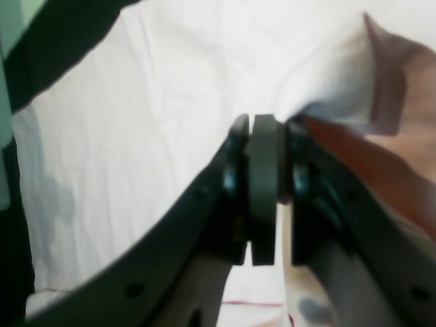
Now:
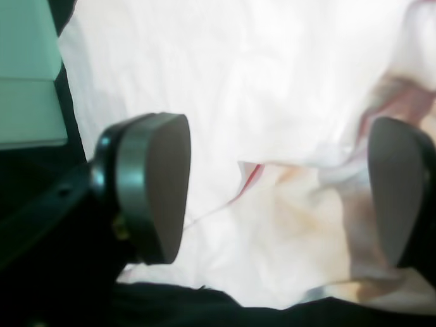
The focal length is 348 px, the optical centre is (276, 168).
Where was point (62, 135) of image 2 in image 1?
[6, 201]
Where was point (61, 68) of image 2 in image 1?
[11, 141]
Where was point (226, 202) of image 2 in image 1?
hidden
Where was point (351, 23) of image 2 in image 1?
hidden
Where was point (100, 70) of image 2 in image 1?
[52, 160]
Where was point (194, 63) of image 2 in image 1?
[133, 188]
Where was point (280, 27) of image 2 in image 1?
hidden
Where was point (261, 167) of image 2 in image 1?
hidden
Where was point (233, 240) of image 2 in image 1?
out of view
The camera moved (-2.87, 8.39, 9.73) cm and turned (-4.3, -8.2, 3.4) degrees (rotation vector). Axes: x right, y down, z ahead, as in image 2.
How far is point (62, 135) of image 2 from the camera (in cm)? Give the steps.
Match in image 1: (6, 201)
Lens distortion: small
With the camera's turn undone = (6, 201) rotated by (4.3, 8.2, -3.4) degrees = (81, 186)
Parallax in y = 186 - 135 = 51 px
Pixels from centre = 186 - 168 = 18 px
Depth = (focal length * move down - pixels from centre * move ahead) / parallax = (348 * 8.39 - 18 * 9.73) / 51 = (2919.72 - 175.14) / 51 = 2744.58 / 51 = 53.8 cm
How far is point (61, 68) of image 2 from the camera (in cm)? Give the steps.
Match in image 1: (11, 141)
Lens distortion: small
With the camera's turn undone = (11, 141) rotated by (4.3, 8.2, -3.4) degrees = (79, 131)
Parallax in y = 131 - 68 = 63 px
Pixels from centre = 131 - 168 = -37 px
Depth = (focal length * move down - pixels from centre * move ahead) / parallax = (348 * 8.39 - (-37) * 9.73) / 63 = (2919.72 - (-360.01)) / 63 = 3279.73 / 63 = 52.1 cm
